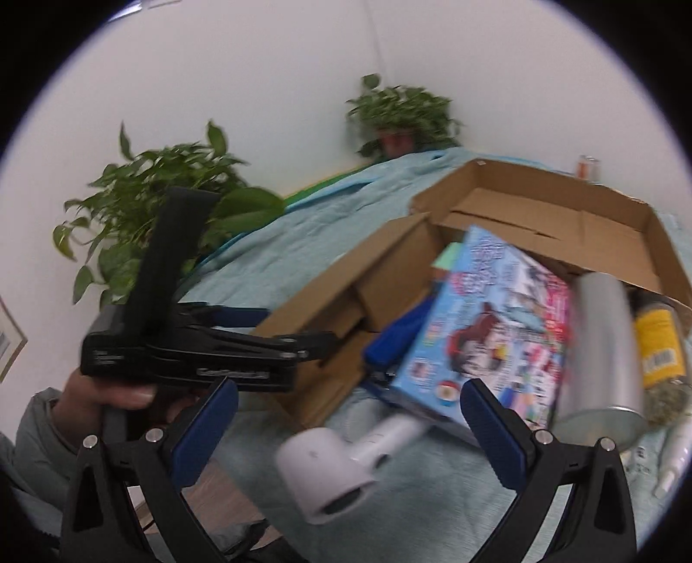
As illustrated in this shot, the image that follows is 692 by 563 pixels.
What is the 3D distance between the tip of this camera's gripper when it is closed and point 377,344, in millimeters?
84

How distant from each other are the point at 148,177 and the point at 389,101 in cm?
81.2

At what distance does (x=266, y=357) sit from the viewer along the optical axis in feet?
0.49

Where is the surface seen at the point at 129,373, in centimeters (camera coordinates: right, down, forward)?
(-13.2, 4.6, 11.5)

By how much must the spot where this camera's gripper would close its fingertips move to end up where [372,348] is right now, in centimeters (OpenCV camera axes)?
(1.8, 0.3, 7.8)

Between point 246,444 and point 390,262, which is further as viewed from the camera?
point 390,262

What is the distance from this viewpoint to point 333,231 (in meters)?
0.44

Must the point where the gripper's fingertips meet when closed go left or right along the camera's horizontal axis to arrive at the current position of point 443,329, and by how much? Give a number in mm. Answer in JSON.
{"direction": "right", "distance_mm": 64}

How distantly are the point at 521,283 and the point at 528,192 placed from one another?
387mm

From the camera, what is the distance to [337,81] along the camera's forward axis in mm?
756

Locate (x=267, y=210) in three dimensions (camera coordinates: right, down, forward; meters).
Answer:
(-0.134, -0.145, 0.407)

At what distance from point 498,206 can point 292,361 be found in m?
0.46

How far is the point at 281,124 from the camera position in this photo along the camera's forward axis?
721 mm

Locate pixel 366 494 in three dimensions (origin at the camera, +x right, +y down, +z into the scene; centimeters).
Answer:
(1.2, 12.9, 14.0)

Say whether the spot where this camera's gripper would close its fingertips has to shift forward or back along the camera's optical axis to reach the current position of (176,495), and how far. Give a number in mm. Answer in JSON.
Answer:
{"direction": "back", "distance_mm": 91}

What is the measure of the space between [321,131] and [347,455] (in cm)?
98.5

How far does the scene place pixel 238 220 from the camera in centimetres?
38.4

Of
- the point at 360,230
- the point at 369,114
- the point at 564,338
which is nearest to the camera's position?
the point at 564,338

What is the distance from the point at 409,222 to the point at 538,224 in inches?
10.39

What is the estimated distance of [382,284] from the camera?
0.834ft

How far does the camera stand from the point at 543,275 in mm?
202

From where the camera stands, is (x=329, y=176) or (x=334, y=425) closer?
(x=334, y=425)

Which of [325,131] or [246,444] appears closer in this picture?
[246,444]

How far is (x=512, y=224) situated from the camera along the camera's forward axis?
36.1 cm

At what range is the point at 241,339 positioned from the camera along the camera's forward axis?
5.89 inches

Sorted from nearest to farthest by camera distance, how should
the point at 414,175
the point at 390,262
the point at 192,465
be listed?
the point at 192,465 < the point at 390,262 < the point at 414,175

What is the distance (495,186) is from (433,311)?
1.540 ft
